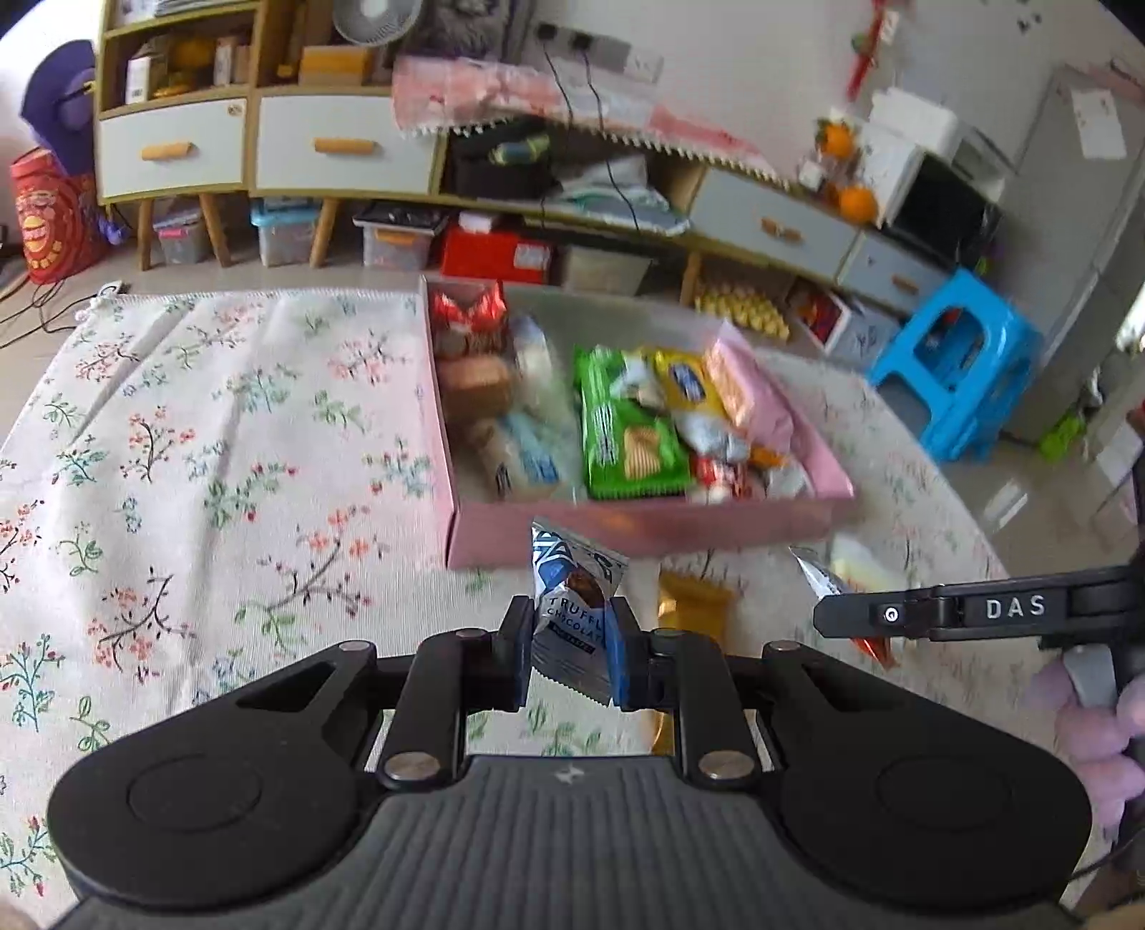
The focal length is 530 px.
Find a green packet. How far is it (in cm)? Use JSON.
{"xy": [634, 453], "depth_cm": 27.8}
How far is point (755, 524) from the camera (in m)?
0.289
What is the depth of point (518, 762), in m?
0.061
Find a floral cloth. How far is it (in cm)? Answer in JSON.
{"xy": [216, 479], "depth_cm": 23.3}
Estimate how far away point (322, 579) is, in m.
0.220
